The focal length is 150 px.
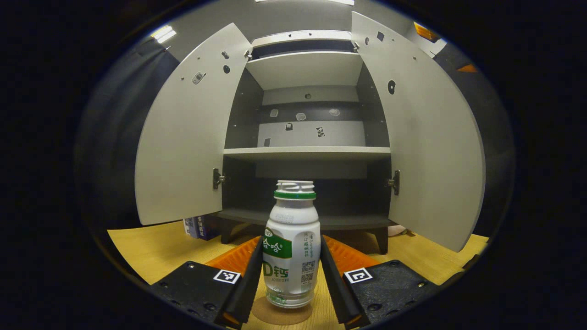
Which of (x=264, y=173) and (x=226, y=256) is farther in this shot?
(x=264, y=173)

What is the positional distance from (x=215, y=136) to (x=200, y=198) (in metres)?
0.19

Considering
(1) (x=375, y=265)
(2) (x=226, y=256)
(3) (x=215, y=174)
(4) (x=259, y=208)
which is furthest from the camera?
(4) (x=259, y=208)

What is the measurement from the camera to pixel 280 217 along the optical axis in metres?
0.11

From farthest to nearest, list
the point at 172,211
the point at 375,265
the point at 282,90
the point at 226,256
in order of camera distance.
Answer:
the point at 282,90 → the point at 172,211 → the point at 226,256 → the point at 375,265

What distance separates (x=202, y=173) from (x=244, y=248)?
0.27m

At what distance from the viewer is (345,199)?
0.56 m

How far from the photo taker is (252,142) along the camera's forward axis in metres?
0.61

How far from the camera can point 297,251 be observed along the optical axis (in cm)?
10.1

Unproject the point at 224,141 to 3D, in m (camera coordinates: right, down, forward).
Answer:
(-0.197, -0.085, 0.388)

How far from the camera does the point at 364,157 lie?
0.39m

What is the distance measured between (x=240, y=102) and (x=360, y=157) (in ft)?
1.53

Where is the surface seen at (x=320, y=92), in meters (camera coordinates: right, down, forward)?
(0.138, -0.416, 0.622)

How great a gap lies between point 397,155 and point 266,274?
0.35 m

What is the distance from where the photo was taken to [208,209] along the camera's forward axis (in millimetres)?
321

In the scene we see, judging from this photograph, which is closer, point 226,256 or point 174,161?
point 226,256

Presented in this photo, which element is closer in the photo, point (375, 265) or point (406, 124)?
point (375, 265)

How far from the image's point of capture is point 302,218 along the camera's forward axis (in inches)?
4.32

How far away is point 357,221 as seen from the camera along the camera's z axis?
1.052ft

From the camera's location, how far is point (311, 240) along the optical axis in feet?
0.35

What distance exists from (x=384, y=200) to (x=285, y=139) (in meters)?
0.49

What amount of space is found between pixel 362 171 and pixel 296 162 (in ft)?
0.88

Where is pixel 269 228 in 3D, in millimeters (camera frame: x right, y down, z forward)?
(-19, 59, 113)
